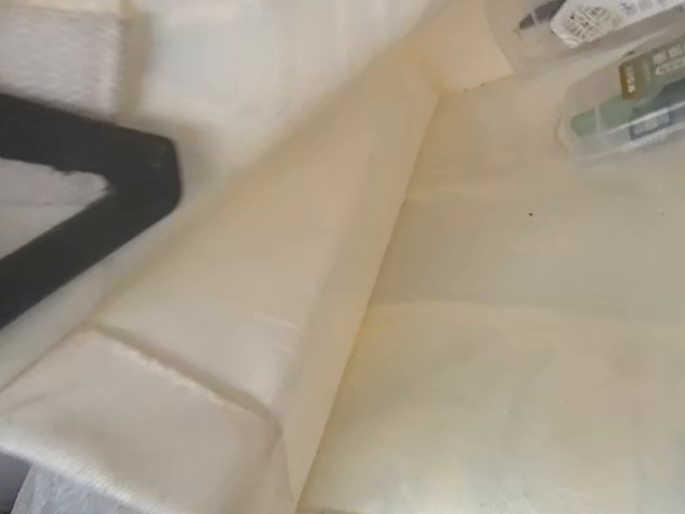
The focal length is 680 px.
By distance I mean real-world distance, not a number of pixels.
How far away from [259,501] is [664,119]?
209 mm

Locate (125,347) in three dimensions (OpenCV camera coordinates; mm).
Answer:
(-53, 19, 184)

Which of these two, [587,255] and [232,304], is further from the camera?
[587,255]

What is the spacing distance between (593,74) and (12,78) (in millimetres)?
246

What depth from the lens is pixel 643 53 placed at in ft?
0.923

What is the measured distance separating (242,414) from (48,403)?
52 mm

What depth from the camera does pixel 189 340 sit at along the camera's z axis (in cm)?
19.8

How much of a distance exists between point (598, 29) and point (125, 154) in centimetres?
22.4

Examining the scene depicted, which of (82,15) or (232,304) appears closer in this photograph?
(82,15)

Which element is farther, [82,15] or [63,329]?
[63,329]

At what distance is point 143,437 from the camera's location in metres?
0.181

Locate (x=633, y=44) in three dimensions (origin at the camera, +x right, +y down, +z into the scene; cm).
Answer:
(13.3, -9.0, 28.5)

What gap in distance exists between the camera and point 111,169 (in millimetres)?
152

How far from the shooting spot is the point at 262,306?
219 millimetres

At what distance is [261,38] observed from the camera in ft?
0.520

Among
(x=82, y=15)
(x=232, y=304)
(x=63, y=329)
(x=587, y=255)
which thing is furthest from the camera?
(x=587, y=255)

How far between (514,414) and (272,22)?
0.150 m

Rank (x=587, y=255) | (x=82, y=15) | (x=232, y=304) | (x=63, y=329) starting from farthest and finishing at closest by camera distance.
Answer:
(x=587, y=255), (x=232, y=304), (x=63, y=329), (x=82, y=15)

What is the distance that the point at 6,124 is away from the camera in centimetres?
13.8

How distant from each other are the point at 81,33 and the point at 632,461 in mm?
190

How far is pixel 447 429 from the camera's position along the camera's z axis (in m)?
0.243

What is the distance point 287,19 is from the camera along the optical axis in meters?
0.158

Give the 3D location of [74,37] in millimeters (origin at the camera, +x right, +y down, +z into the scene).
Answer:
(-53, -42, 140)
